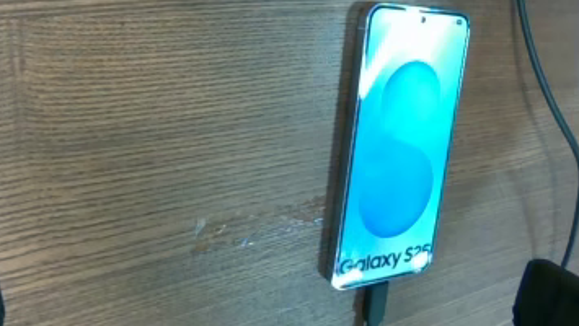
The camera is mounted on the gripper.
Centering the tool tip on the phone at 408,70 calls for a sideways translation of 7 cm to the right.
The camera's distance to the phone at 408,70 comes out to 26 cm.
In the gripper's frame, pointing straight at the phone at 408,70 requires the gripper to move down.
